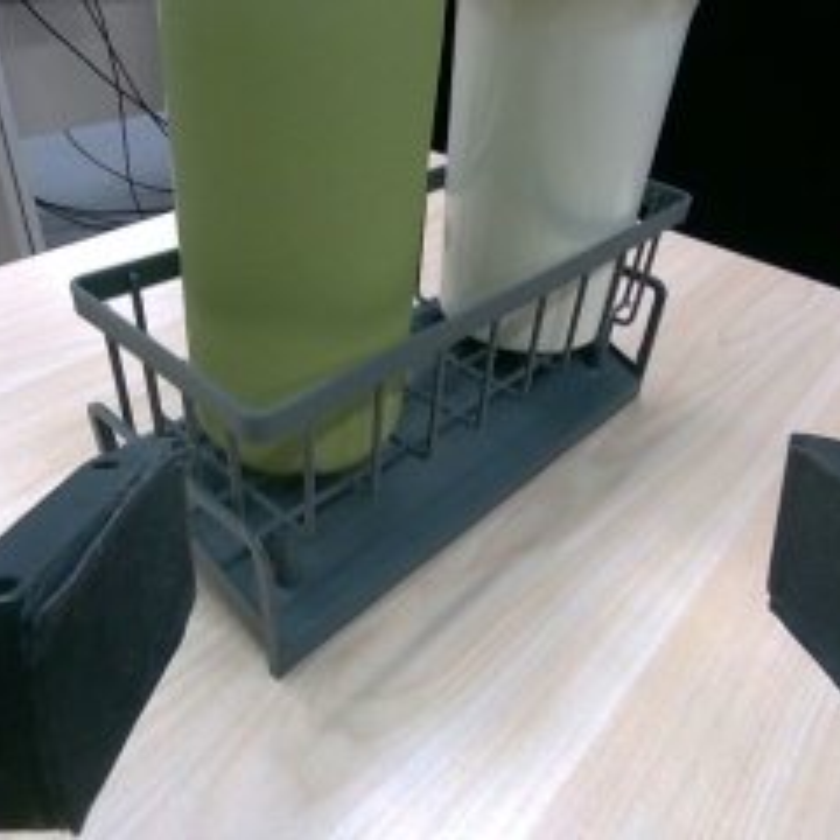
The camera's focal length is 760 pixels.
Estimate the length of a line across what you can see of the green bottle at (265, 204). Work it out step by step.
Actual size ≈ 6.3 cm
Edges: (180, 204), (421, 204)
Apparent size = 421 − 180 = 241 px
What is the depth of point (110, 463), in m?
0.09
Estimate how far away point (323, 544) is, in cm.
26.2
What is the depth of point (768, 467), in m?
0.35
